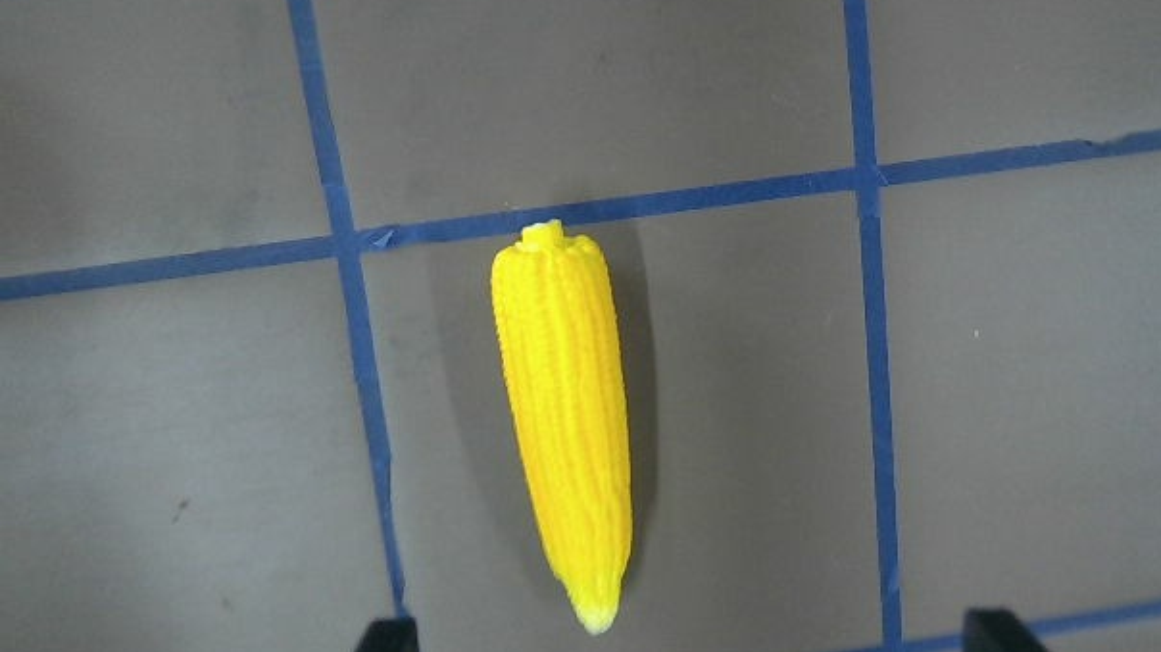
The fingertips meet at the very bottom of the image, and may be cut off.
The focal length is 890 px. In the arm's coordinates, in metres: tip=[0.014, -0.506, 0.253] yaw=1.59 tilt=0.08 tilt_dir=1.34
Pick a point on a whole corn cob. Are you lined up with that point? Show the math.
Whole corn cob: at (552, 300)
Where the gripper would land: (611, 387)
Offset right in the picture ≈ -0.024 m
Offset up in the picture ≈ 0.038 m
Picture right, in the arm's axes = (cos(yaw), sin(yaw)) = (cos(1.59), sin(1.59)) = (-0.019, 1.000)
Picture up, in the arm's axes = (-sin(yaw), cos(yaw)) = (-1.000, -0.019)
Move = offset right × picture right + offset up × picture up = -0.024 × (-0.019, 1.000) + 0.038 × (-1.000, -0.019) = (-0.038, -0.025) m
New position = tip + move = (0.014, -0.506) + (-0.038, -0.025) = (-0.024, -0.531) m
Distance to move = √((-0.038)² + (-0.025)²) = 0.045 m
Lined up (within 0.02 m)? 0.045 ≥ 0.02, so no
